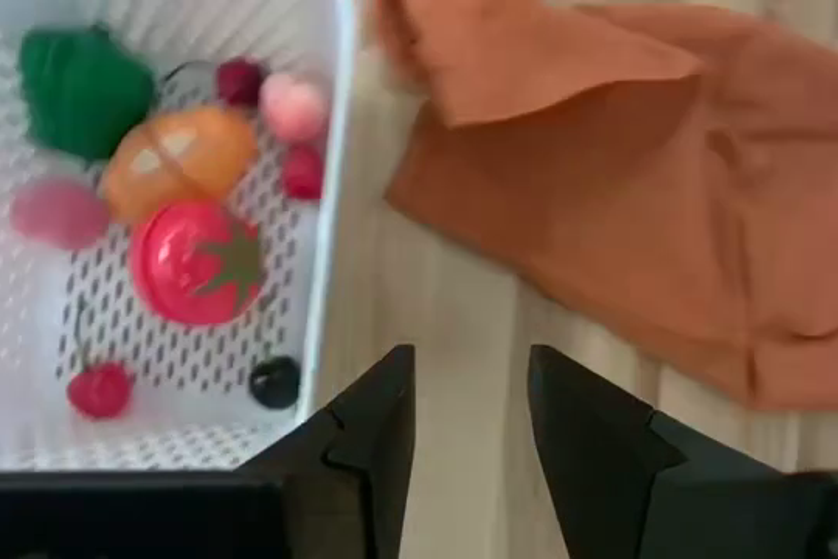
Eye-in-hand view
Q1. A list of the two items meant to run from right to left was accidentally written left to right. Which item heads that mistaken list, the red fruit at (199, 277) or the pink fruit at (61, 216)?
A1. the pink fruit

Q2. If I drag the red fruit at (199, 277) straight away from the pink fruit at (61, 216), which way does it move in the image, left or right?
A2. right

Q3. If we cropped this photo down to only its right half, would the red cherry at (98, 390) still be in it?
A3. no

Q4. After giving the photo a quarter turn to the right, is the gripper below or above the red cherry at (98, 390)?
A4. below

